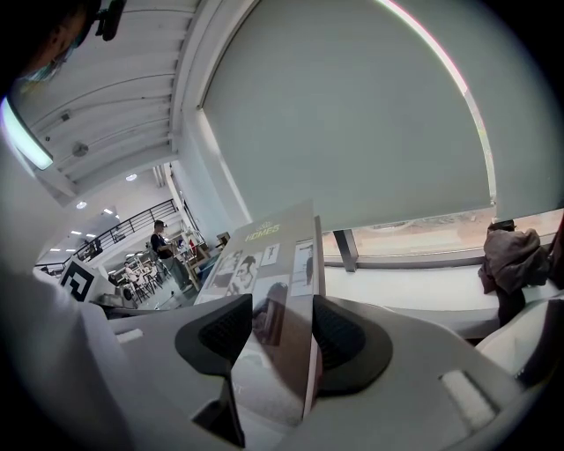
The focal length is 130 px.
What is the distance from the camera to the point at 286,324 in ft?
0.32

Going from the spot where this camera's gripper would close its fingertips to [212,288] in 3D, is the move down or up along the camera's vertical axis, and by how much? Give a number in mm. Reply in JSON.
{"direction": "down", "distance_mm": 22}

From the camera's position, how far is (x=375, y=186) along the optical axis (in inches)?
21.27

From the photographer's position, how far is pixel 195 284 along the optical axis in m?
2.04

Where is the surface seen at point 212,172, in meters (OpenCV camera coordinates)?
(-0.752, -0.625, 1.300)

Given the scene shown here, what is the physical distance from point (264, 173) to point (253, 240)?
0.96m

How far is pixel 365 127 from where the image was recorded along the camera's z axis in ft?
1.47

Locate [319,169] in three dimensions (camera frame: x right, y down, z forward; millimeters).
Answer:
(211, -336, 699)

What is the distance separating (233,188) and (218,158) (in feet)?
1.34

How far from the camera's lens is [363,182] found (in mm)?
574

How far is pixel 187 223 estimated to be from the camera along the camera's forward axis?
15.918ft

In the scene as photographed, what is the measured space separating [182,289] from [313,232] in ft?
10.99

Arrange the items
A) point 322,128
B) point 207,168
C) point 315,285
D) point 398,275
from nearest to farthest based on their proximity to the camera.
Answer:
point 315,285 < point 322,128 < point 398,275 < point 207,168

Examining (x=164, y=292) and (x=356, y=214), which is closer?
(x=356, y=214)

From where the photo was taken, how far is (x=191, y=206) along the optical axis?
263.4cm

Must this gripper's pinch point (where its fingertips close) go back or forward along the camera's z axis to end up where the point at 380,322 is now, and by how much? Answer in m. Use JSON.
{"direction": "back", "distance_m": 0.054}

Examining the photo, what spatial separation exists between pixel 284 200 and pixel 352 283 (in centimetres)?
76.4

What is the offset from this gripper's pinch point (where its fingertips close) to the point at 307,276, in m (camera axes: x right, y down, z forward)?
(0.030, -0.012, 0.005)

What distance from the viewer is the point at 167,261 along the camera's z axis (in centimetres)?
216.9

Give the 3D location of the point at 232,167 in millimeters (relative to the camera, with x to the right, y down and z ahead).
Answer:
(-517, -644, 1277)

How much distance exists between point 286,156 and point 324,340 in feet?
2.98

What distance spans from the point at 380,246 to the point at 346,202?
0.48 m

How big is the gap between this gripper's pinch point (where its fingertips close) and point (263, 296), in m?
0.02

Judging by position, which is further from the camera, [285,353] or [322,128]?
[322,128]

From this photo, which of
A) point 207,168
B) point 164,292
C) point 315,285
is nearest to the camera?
point 315,285

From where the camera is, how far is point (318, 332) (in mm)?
85
